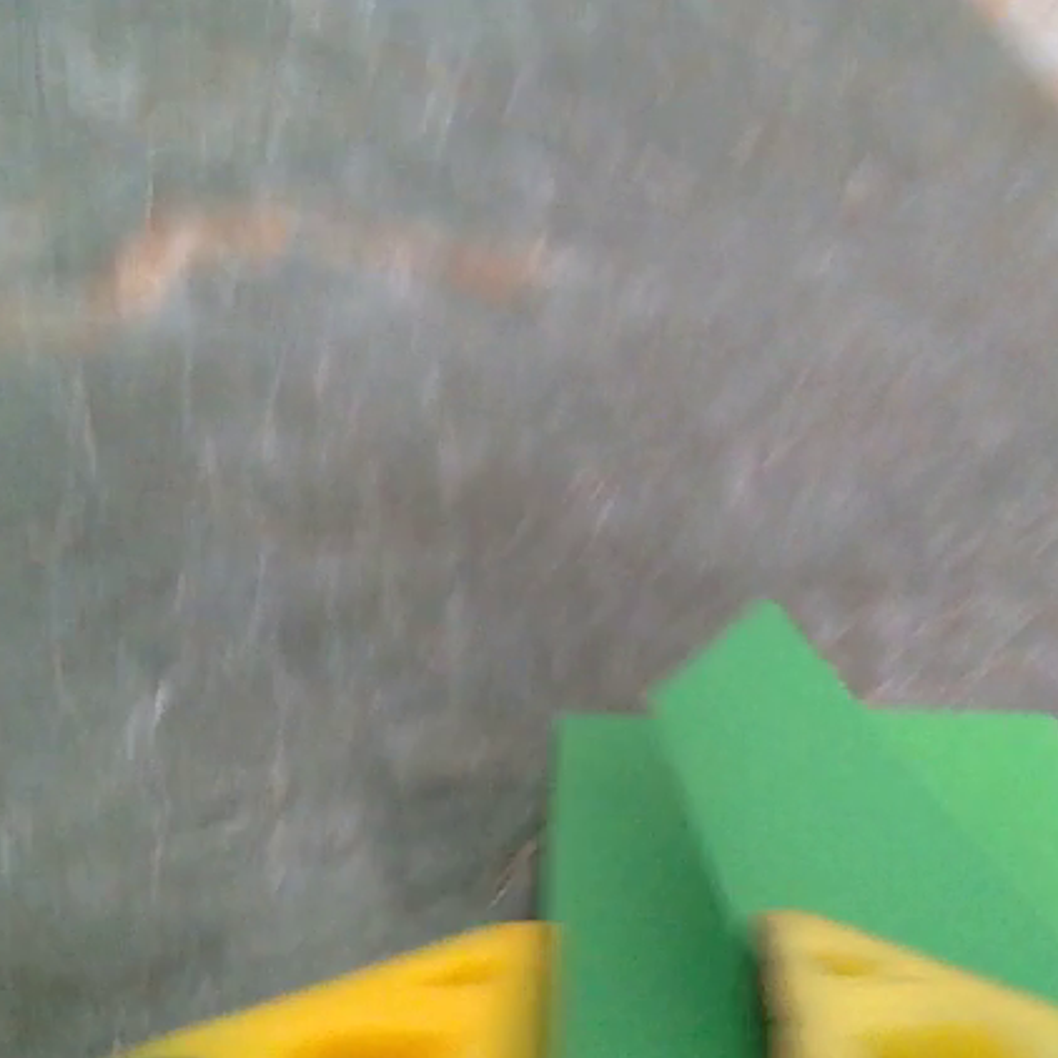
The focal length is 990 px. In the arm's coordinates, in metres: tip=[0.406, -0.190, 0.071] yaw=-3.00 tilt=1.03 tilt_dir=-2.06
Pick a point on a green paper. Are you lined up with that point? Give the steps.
Green paper: at (738, 725)
Where the gripper would land if lowered straight down: (332, 953)
Offset right in the image ~ 0.023 m
Offset up in the image ~ 0.027 m
Image right, in the arm's axes = (cos(yaw), sin(yaw)) = (cos(-3.00), sin(-3.00)) = (-0.990, -0.141)
Image up, in the arm's axes = (-sin(yaw), cos(yaw)) = (0.141, -0.990)
Move = offset right * image right + offset up * image up = 0.023 * (-0.990, -0.141) + 0.027 * (0.141, -0.990) = (-0.019, -0.030) m
Goal = tip + move = (0.406, -0.190) + (-0.019, -0.030) = (0.387, -0.220) m
Distance to move = sqrt((-0.019)**2 + (-0.030)**2) = 0.036 m
Lined up (within 0.02 m)? 0.036 >= 0.02, so no
